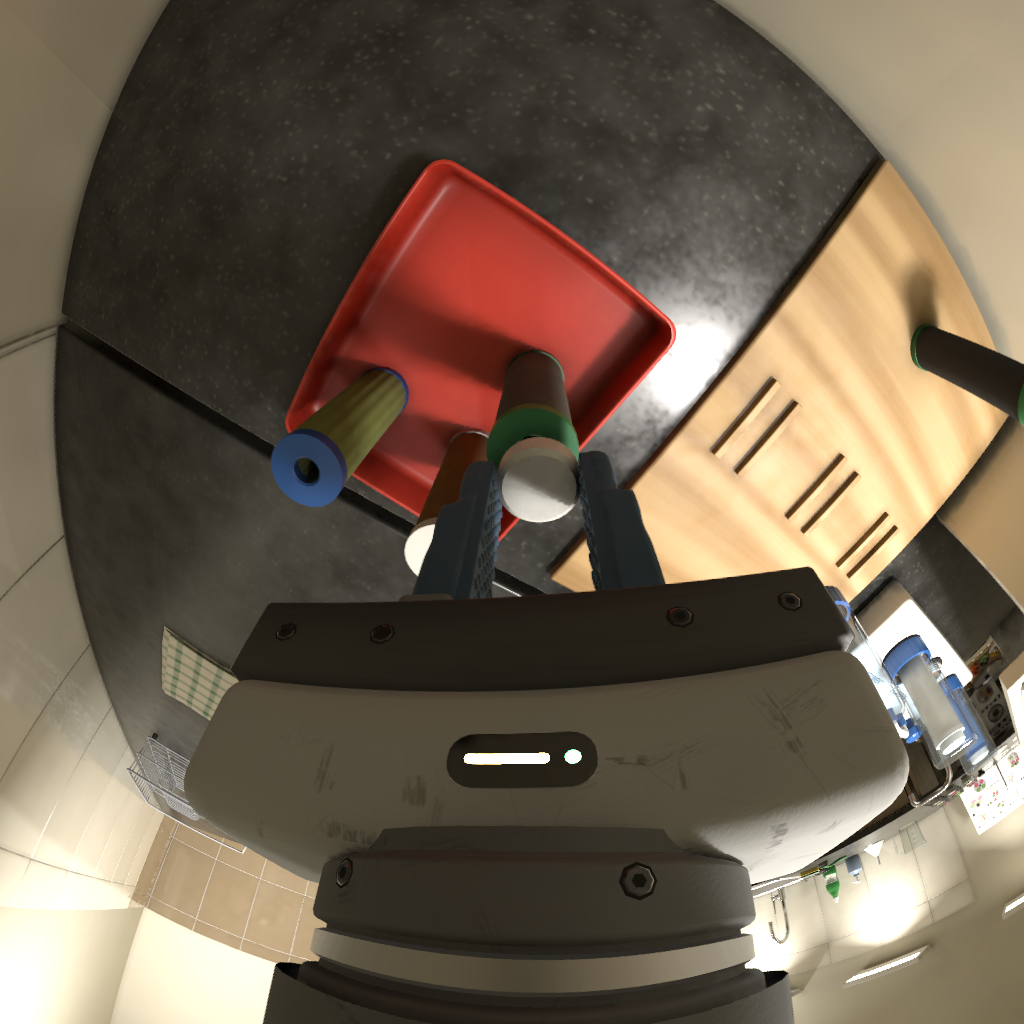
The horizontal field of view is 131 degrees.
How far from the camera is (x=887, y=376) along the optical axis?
247mm

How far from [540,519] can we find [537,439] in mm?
29

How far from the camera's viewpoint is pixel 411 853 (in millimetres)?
37

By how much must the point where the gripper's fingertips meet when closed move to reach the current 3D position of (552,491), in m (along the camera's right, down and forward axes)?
(0.004, 0.005, -0.007)

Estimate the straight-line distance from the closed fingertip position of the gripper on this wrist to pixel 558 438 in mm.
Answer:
25

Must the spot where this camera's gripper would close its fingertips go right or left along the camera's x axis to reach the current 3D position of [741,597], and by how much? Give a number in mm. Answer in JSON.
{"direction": "right", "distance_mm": 30}

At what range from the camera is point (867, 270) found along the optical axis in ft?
0.689

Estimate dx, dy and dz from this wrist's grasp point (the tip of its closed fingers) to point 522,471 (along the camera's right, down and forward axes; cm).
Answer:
(-0.6, -0.2, -1.1)

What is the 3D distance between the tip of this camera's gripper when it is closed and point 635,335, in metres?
0.159

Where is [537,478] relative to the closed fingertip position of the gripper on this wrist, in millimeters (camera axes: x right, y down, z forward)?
(-1, 0, -10)

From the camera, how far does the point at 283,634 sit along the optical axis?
0.075 m

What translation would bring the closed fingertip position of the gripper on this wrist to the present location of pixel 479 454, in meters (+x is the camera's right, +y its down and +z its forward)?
(-0.030, -0.024, 0.112)

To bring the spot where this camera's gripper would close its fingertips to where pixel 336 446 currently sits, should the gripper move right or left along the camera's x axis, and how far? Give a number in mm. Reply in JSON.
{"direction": "left", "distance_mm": 89}

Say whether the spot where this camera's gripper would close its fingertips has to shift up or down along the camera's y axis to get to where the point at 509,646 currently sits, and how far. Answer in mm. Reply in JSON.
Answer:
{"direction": "down", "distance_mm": 33}

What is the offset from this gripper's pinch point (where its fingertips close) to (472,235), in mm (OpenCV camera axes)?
(-34, -157, 74)

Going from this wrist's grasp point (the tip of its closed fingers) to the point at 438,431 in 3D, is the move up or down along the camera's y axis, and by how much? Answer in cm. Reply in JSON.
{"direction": "up", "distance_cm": 4.5}

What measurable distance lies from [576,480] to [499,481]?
0.027 meters

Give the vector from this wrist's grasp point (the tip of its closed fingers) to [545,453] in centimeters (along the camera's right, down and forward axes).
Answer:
(0.1, -0.8, -1.4)

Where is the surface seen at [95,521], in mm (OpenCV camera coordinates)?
(-512, 12, 383)

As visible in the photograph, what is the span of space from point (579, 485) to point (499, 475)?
0.028 meters
